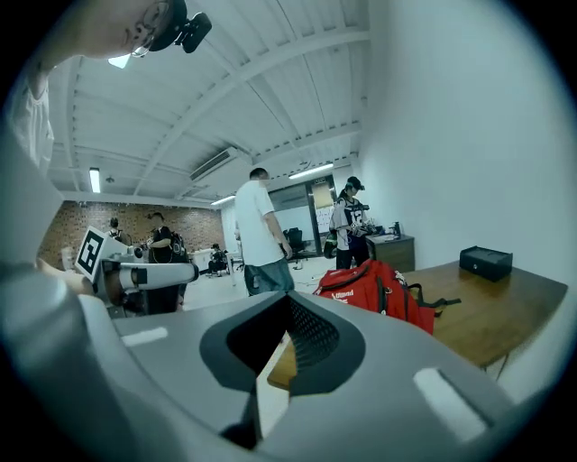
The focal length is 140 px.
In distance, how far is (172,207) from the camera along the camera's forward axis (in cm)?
371.6

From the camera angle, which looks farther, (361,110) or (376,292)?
(361,110)

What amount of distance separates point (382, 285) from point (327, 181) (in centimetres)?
417.7

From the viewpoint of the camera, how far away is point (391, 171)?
146.3 centimetres

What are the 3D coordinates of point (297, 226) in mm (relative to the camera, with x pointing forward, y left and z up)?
(4569, -306, 77)

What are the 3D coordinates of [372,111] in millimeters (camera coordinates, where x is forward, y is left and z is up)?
(1360, -1156, 1611)

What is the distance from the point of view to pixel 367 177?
8.619ft

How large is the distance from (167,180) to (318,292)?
427.3cm

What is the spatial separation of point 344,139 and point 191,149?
3.207m

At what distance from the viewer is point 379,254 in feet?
4.458

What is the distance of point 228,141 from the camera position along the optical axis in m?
2.202

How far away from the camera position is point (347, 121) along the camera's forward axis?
204.1cm

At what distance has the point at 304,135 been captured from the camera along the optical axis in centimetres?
242.8

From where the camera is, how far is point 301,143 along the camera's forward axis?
250.9cm

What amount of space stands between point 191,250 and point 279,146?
14.000 ft

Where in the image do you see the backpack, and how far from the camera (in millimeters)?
(370,287), 356 millimeters

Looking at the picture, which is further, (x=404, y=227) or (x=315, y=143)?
(x=315, y=143)

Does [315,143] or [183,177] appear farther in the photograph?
[183,177]
